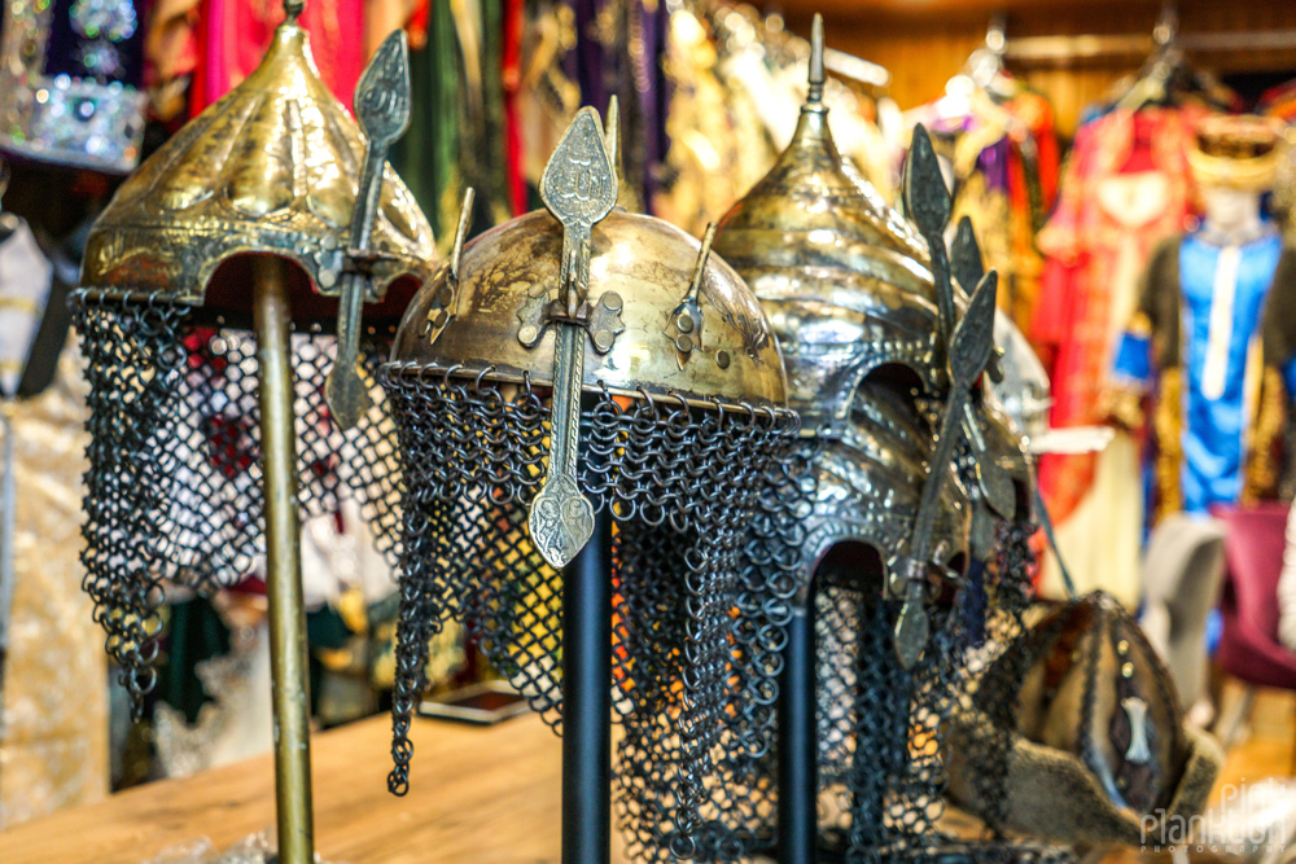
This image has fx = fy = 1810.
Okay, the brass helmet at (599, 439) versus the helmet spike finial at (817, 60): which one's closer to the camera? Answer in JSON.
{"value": "brass helmet"}

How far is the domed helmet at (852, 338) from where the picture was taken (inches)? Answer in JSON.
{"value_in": 42.6}

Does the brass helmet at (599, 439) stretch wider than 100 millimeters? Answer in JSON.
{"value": true}

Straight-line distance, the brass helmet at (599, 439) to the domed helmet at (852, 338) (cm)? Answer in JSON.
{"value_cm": 20.5}

